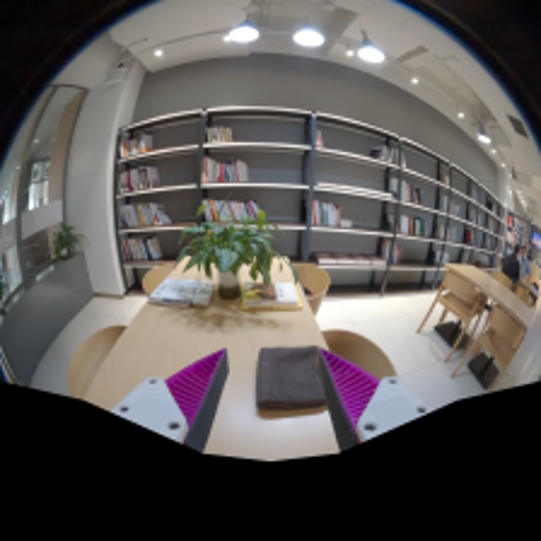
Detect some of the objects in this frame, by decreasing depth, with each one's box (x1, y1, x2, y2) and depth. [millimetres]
black metal bookshelf: [114, 106, 505, 295], 1921 mm
wooden chair: [292, 263, 331, 314], 1324 mm
wooden chair: [142, 263, 176, 295], 1096 mm
yellow book: [242, 283, 302, 312], 818 mm
book: [150, 278, 215, 307], 815 mm
green potted plant: [176, 210, 297, 299], 726 mm
wooden chair: [324, 331, 396, 379], 682 mm
wooden table: [85, 287, 338, 459], 570 mm
dark brown folded towel: [256, 345, 326, 411], 443 mm

